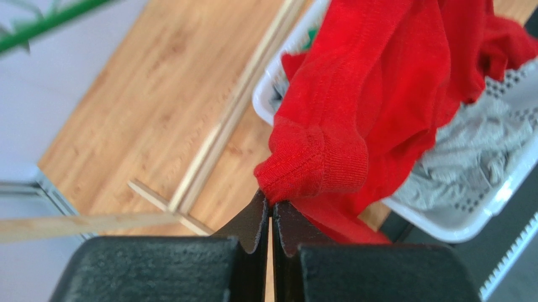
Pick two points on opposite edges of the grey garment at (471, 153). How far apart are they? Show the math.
Actual size ≈ 17.2 cm
Endpoints: (429, 209), (508, 105)
Size in pixels = sqrt((508 - 429)^2 + (209 - 105)^2) = 131 px
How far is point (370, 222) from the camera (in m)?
0.442
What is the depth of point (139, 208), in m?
0.561
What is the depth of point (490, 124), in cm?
32.6
